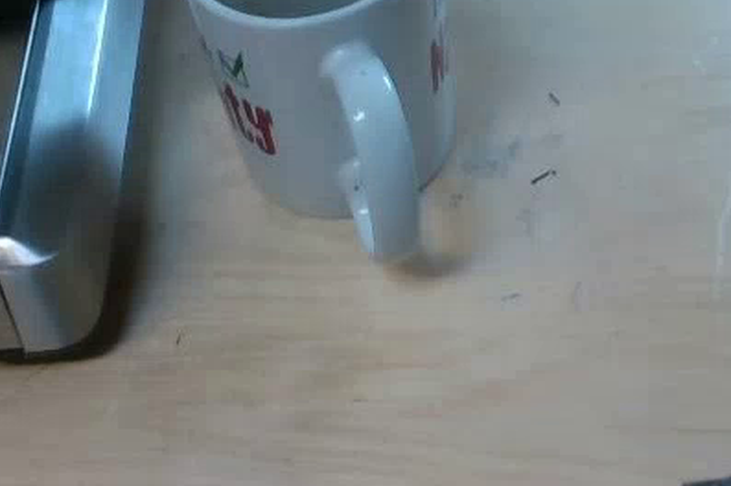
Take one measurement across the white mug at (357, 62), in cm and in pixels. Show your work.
True span ≈ 8.1 cm
Edges: (211, 78), (451, 53)
Apparent span = sqrt((451 - 211)^2 + (78 - 53)^2) = 241 px
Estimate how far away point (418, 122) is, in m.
0.38
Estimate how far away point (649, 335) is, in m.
0.36
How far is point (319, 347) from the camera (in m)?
0.38
